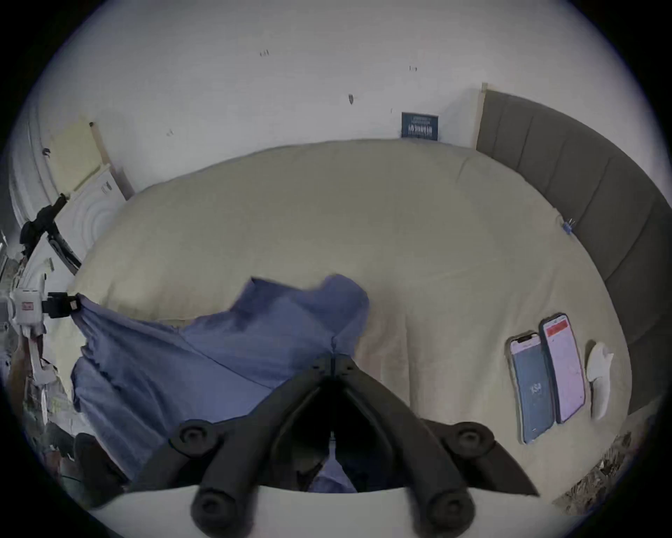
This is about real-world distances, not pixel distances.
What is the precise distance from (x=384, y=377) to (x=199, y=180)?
0.916 m

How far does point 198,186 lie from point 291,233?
0.565m

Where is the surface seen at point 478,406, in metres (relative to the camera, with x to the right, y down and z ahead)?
(0.155, 0.148, 0.145)

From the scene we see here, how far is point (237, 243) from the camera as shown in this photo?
33.2 centimetres

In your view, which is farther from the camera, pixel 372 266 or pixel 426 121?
pixel 426 121

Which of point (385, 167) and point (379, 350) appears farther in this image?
point (385, 167)

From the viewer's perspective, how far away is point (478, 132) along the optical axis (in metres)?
0.598

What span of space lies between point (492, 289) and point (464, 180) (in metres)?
0.336

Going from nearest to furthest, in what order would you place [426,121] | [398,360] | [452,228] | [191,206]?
1. [398,360]
2. [452,228]
3. [191,206]
4. [426,121]

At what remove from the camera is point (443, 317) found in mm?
215

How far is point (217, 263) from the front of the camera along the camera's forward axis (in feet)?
0.999

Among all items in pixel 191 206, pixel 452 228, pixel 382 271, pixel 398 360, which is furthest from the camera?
pixel 191 206

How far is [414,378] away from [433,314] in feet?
0.266

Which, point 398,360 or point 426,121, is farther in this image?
point 426,121

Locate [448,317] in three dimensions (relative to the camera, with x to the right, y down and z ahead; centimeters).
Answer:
(13.8, 5.8, 21.4)

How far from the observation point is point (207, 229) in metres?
0.375

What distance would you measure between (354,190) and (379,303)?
0.891ft

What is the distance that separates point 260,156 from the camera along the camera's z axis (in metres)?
0.716

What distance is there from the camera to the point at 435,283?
244 mm

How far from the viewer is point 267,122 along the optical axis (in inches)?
27.82

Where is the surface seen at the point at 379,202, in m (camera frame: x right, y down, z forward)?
(0.085, -0.130, 0.369)

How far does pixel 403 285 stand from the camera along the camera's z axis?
0.818 feet

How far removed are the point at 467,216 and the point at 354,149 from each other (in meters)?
0.469
